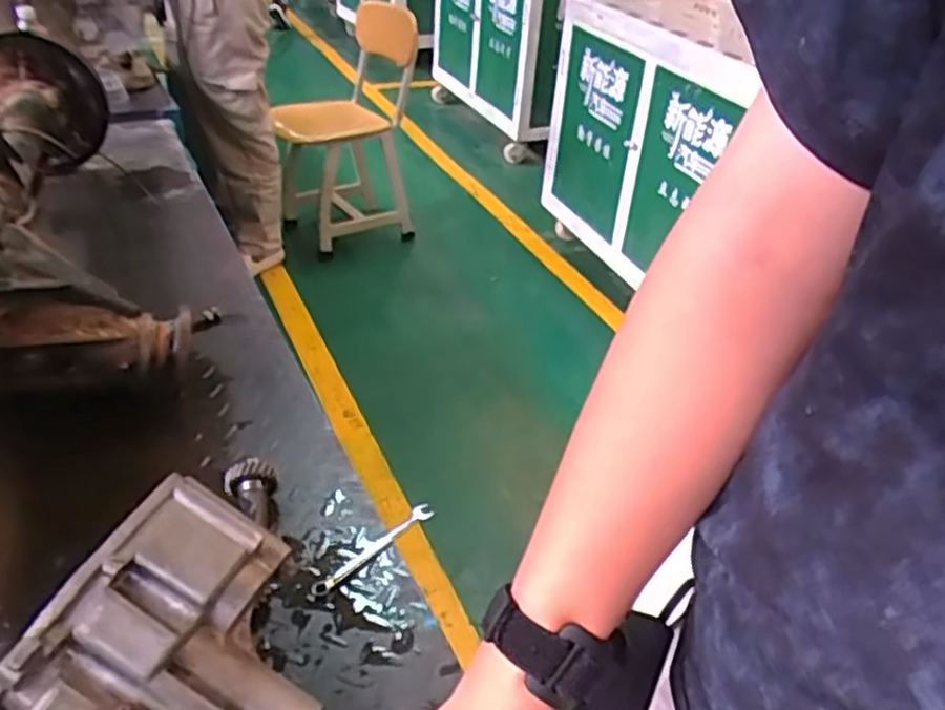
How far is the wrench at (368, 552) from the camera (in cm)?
72.8
